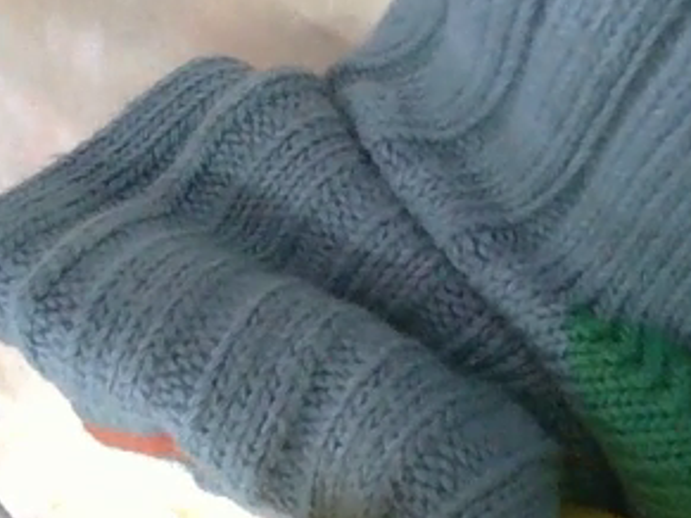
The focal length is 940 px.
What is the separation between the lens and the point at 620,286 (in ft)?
0.252

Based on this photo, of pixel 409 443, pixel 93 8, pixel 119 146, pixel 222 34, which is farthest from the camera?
pixel 93 8

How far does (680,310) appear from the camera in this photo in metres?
0.074

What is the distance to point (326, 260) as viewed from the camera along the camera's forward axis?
3.55 inches

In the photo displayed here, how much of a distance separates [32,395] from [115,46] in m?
0.128

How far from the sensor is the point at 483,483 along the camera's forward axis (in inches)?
2.79

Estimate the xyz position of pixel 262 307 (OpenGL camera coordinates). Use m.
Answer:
(-0.007, -0.004, -0.080)

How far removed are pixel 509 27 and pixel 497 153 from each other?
0.012 metres

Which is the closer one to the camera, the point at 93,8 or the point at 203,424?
the point at 203,424

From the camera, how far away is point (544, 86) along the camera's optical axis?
0.245ft

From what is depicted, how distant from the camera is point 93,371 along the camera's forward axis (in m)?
0.083

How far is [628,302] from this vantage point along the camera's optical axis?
0.252ft

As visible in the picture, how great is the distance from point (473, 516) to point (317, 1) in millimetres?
66

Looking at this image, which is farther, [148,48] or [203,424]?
[148,48]

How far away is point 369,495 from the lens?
7.3cm

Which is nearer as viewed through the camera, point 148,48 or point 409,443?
point 409,443

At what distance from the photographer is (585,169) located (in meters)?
0.075

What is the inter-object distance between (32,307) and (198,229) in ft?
0.053

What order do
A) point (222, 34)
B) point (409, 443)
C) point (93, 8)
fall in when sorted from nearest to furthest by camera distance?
point (409, 443), point (222, 34), point (93, 8)

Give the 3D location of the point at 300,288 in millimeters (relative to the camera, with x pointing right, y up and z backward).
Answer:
(-4, -2, -82)

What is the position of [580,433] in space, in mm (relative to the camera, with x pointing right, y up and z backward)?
(21, -15, -82)

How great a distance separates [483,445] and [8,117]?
0.501 ft

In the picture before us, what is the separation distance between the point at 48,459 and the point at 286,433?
20.2cm
